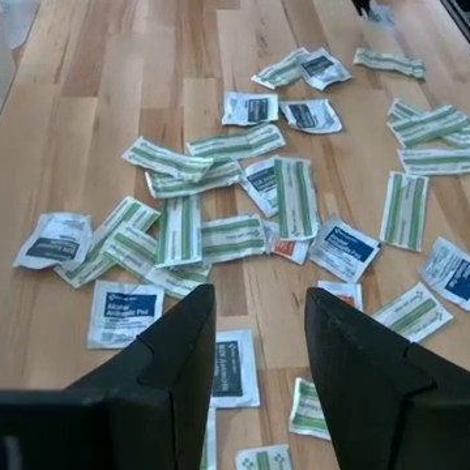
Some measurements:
Prompt: Suppose you stand behind the camera facing the same way. Which shoulder, right or left, is the green-and-white strip packet at pixel (405, 203) farther from?
Response: left

Prompt: In the picture, is moving to the green-and-white strip packet at pixel (405, 203) from the centre a move towards or away from the left edge?
Response: away from

Prompt: Which half of the picture would contain the white packet at pixel (457, 276), left or right, after a flip that keeps the top and bottom edges where they are?
Response: left

